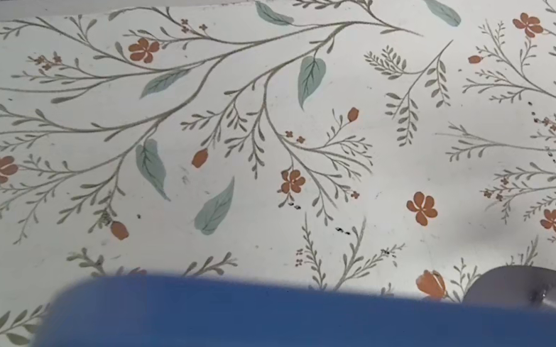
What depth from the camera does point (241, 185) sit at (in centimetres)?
24.1

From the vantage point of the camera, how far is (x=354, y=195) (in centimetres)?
23.7

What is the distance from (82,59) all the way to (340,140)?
0.142 meters

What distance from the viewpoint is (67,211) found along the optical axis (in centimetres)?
23.7

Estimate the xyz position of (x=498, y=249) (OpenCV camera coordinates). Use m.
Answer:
(0.111, 0.036, 0.224)

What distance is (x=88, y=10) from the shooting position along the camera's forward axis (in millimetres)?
287

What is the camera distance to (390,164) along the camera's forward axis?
243 millimetres

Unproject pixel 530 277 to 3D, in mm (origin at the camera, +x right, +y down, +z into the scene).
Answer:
(124, 48, 218)

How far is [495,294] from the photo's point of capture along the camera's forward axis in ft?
0.705

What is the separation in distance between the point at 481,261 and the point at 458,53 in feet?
0.383

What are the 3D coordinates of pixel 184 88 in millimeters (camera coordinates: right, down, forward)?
(-47, -41, 264)

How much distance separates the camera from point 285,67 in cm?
26.9

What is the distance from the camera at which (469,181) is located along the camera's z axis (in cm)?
23.9

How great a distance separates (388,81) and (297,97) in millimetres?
52

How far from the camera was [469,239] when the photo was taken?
8.91 inches

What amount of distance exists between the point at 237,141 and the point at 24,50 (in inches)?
4.81
